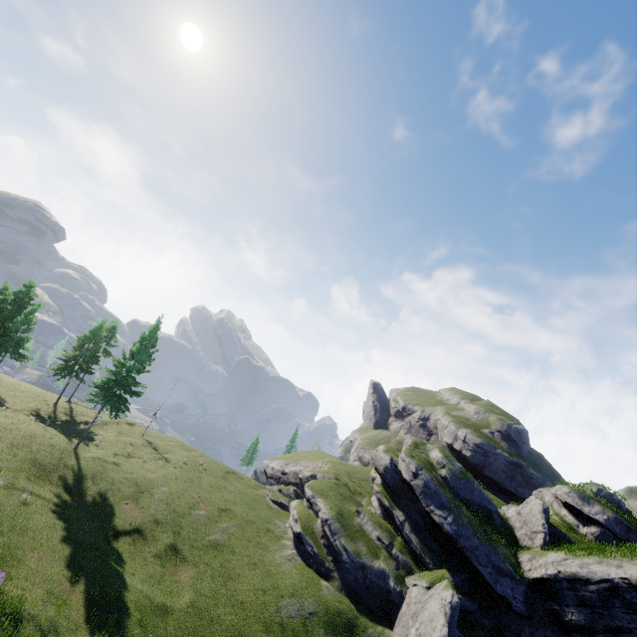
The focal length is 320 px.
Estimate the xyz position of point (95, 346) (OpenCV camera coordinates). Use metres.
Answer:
(-32.12, 4.08, 45.78)

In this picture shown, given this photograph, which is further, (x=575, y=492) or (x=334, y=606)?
(x=575, y=492)

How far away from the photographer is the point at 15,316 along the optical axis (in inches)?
1655

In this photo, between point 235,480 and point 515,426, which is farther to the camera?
point 515,426

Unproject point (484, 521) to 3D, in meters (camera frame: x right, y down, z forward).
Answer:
(15.87, 19.40, 30.50)

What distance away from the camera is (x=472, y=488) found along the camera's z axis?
3281 centimetres

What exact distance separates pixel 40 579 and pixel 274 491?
30882 millimetres

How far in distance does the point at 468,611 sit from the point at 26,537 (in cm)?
3376

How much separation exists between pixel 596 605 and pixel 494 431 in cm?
3565

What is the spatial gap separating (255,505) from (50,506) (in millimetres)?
22246

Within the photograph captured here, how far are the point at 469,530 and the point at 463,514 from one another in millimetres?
1514

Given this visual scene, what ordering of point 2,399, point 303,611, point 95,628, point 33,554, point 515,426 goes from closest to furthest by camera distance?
point 95,628, point 33,554, point 303,611, point 2,399, point 515,426

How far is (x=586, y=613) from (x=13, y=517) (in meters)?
39.7

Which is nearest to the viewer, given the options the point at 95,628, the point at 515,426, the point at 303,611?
the point at 95,628

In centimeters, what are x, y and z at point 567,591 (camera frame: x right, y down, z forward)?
(1879, 2059, 2400)

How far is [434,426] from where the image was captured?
62469mm

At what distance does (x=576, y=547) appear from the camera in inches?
1027

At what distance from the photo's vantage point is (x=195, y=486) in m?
38.0

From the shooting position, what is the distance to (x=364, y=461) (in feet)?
201

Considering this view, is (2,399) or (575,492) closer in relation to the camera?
(575,492)

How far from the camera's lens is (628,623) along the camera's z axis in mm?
21328

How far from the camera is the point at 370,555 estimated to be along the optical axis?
1203 inches

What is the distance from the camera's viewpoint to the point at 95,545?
2245 centimetres
